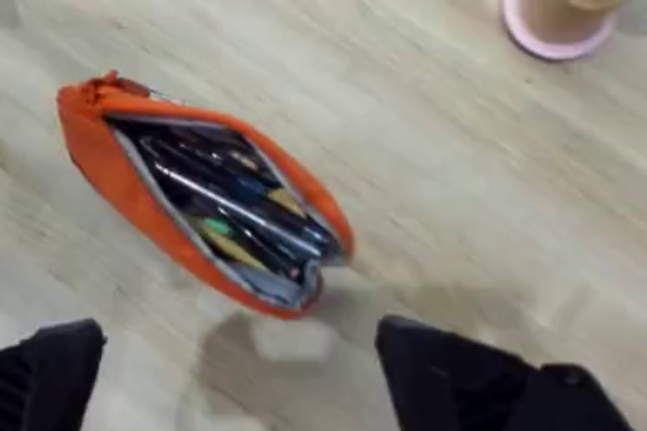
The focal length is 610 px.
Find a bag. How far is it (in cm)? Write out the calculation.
Position in the image: (212, 190)
Endpoints: (75, 85), (320, 276)
Size in pixels = √((320 − 75)² + (276 − 85)²) = 311 px
Real size ≈ 20.7 cm
Depth = focal length × real size ÷ size in pixels = 610 × 20.7 ÷ 311 = 40.6 cm
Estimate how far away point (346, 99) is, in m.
0.465
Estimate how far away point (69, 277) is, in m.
0.476
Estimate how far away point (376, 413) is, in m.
0.457
